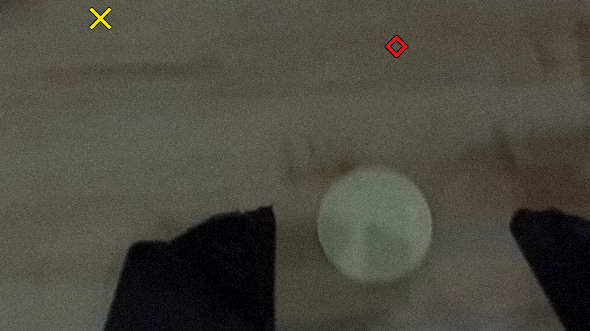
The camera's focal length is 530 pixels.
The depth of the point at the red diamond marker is 22.4in.
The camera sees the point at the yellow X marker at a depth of 21.6in.
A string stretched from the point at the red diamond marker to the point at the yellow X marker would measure 12.3in.
